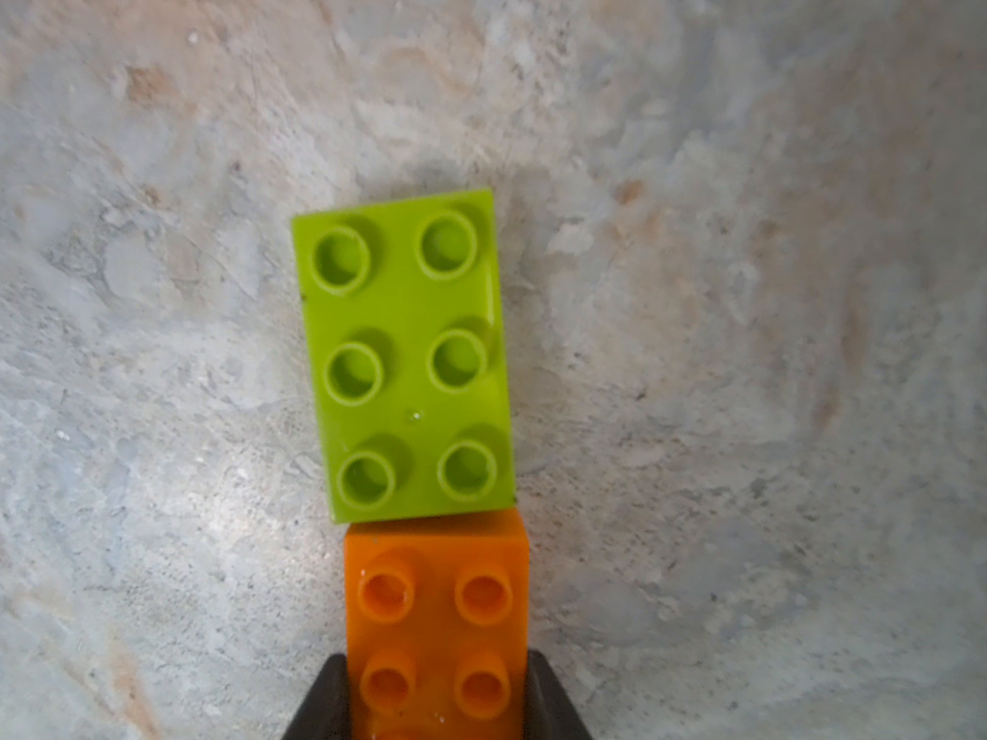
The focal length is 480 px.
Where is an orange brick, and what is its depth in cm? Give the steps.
Location: (434, 614)
Endpoints: (347, 659), (526, 655)
Apparent size = sqrt((526 - 347)**2 + (659 - 655)**2) = 179 px
Physical size ~ 3.1 cm
Depth = focal length * physical size / apparent size = 480 * 3.1 / 179 = 8.3 cm
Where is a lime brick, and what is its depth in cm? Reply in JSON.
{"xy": [405, 352], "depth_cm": 7.6}
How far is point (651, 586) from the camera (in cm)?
10.1
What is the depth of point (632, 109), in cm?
9.0
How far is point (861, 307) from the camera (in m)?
0.09
